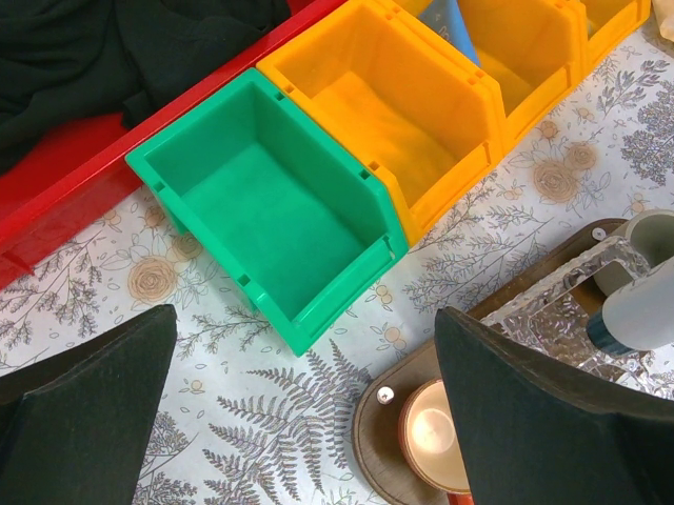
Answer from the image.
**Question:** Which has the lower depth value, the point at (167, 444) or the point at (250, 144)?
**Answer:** The point at (167, 444).

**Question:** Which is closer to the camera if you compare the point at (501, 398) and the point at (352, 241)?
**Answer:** The point at (501, 398).

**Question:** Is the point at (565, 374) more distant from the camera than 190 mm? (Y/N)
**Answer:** N.

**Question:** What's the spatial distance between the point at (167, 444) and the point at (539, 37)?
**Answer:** 464 mm.

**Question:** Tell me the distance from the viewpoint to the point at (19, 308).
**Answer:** 340 mm.

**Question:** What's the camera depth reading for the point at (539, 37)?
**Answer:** 419 mm.

